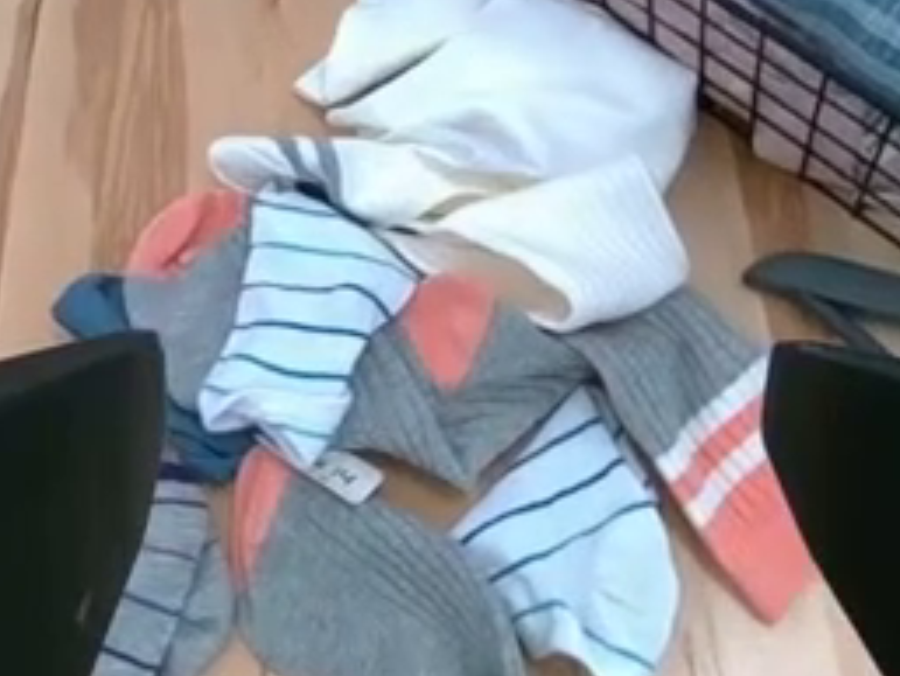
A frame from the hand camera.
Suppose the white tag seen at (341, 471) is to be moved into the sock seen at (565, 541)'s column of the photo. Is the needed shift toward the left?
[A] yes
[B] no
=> B
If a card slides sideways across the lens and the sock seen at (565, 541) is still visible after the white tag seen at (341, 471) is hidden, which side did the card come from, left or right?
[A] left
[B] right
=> A
